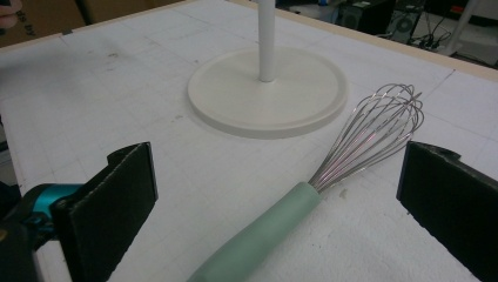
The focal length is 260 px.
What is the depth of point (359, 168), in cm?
23.2
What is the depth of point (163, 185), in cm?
23.0
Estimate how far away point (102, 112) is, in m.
0.316
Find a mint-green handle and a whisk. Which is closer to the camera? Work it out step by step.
Mint-green handle: at (235, 260), depth ~ 15.7 cm
Whisk: at (387, 119), depth ~ 28.3 cm
Comparison: 15.7 < 28.3
Closer to the camera: mint-green handle
